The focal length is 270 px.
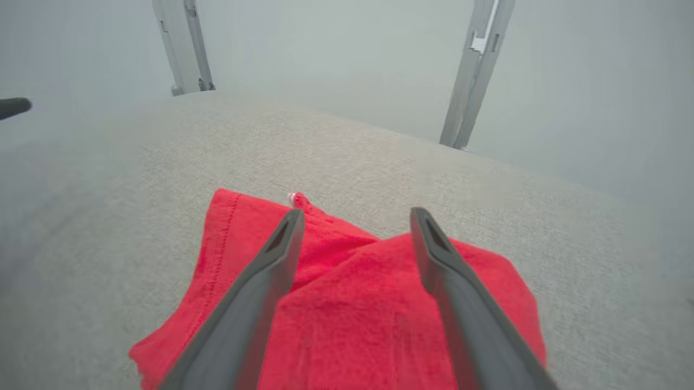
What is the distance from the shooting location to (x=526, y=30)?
51.8 cm

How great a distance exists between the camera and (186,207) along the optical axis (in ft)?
0.887

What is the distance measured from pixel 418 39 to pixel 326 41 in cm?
26.0

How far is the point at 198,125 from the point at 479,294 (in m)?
0.478

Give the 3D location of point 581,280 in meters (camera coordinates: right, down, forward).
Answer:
(0.196, 0.072, 0.216)

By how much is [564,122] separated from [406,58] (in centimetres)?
37.9

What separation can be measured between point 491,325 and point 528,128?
2.245 ft

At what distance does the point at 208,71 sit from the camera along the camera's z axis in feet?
3.321

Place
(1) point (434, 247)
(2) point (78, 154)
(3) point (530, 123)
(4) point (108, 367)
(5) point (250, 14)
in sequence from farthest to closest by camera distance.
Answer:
(5) point (250, 14) > (3) point (530, 123) > (2) point (78, 154) > (4) point (108, 367) > (1) point (434, 247)

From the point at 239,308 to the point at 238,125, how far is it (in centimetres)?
42.3

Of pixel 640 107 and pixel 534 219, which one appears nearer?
pixel 534 219

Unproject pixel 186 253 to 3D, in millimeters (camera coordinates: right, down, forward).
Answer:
(-138, 50, 227)

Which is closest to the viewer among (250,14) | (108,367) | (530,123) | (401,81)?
(108,367)

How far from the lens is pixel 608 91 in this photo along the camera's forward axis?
49.6 centimetres

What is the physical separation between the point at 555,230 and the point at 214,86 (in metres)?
1.195

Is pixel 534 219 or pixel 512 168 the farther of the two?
pixel 512 168

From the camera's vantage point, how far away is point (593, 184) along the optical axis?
58.0 centimetres

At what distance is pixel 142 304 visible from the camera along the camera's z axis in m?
0.195

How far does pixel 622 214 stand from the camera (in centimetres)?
30.7

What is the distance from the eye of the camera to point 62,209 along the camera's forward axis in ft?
0.893

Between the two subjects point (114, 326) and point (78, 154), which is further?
point (78, 154)

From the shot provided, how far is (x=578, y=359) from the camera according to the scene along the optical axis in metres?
0.167

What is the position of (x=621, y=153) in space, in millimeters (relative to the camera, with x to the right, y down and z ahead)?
(566, -85, 529)
